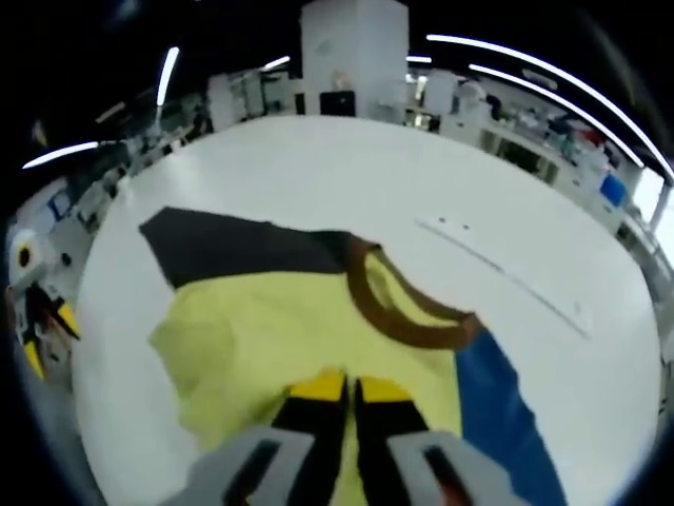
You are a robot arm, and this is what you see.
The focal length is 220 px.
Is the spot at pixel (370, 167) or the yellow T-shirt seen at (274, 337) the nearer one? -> The yellow T-shirt seen at (274, 337).
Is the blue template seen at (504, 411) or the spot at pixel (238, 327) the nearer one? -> The blue template seen at (504, 411).
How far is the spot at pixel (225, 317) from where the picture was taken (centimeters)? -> 17.5cm.
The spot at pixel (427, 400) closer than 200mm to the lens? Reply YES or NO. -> YES.
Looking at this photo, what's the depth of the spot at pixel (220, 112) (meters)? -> 3.770m.
